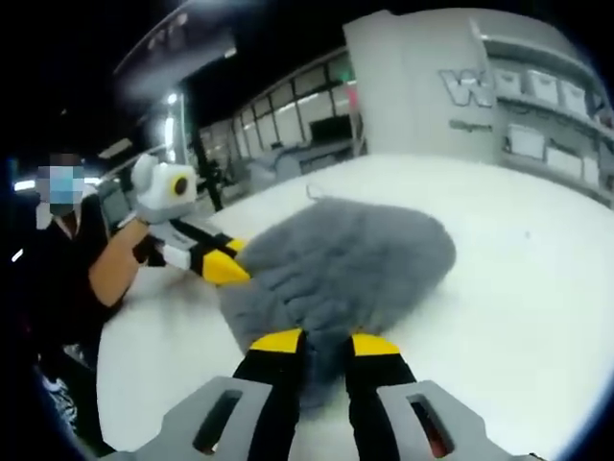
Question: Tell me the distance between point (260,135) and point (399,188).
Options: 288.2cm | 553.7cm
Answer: 553.7cm

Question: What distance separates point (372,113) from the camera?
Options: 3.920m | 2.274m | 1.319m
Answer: 2.274m

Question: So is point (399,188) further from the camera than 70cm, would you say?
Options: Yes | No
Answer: No

